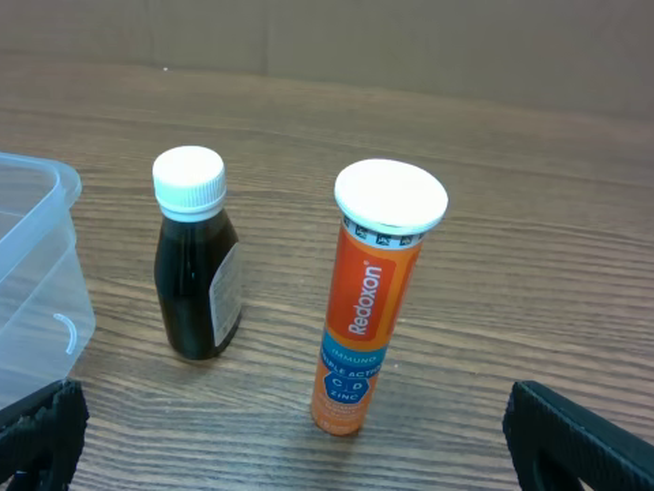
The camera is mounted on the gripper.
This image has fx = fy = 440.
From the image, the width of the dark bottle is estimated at 3.9 cm.
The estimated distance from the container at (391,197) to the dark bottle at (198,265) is 10.1 cm.
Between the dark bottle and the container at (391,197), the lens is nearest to the container.
